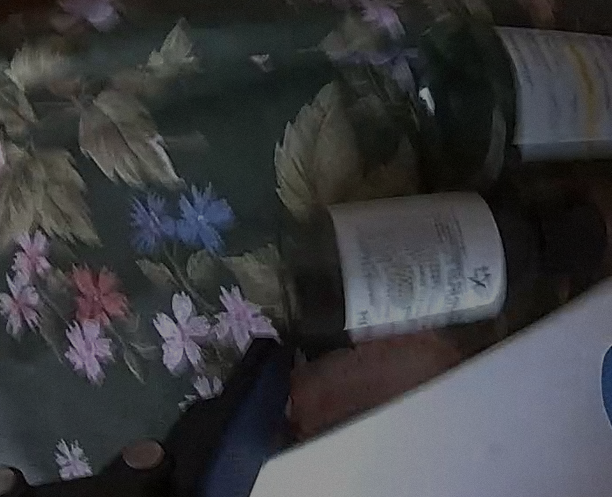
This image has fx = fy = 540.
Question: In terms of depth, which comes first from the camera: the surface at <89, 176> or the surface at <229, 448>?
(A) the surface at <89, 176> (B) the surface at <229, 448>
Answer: B

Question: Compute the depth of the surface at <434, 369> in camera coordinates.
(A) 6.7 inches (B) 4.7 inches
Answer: B

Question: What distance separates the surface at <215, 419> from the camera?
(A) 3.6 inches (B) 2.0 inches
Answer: A

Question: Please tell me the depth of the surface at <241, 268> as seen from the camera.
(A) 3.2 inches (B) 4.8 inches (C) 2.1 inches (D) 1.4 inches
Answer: B

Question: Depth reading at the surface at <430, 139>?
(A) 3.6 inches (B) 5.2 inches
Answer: B

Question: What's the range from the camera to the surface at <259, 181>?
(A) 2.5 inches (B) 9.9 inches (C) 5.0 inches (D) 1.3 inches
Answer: C

